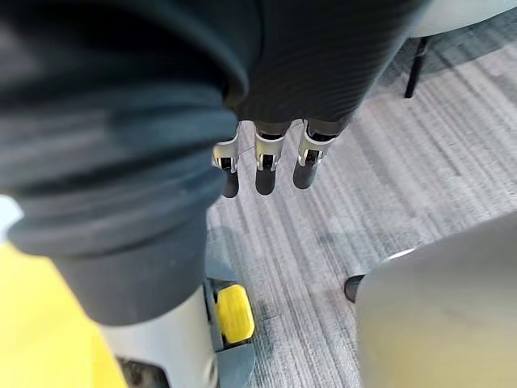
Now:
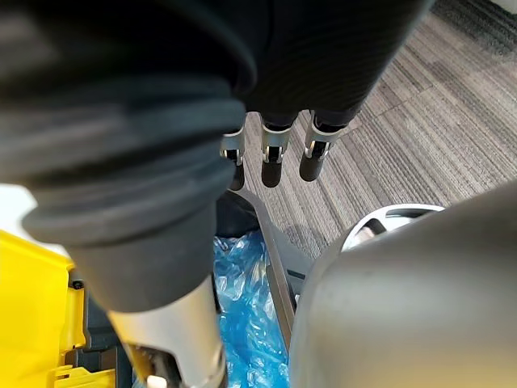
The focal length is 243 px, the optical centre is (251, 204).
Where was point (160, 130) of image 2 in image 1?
on the gripper
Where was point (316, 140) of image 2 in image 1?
on the gripper
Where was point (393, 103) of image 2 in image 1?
hidden
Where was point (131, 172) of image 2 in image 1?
on the gripper
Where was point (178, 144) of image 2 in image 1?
on the gripper
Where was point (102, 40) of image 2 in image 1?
on the gripper
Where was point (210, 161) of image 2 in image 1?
on the gripper
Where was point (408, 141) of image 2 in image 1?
hidden
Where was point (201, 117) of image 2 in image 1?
on the gripper
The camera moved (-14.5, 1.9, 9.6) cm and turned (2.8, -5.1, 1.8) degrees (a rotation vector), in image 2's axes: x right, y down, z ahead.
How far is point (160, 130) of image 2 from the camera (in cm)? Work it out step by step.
Match in image 1: it moves with the camera, so can't triangulate
Estimated depth ≈ 4.5 cm
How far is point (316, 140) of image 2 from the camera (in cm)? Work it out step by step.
Match in image 1: it moves with the camera, so can't triangulate
Estimated depth ≈ 13.0 cm
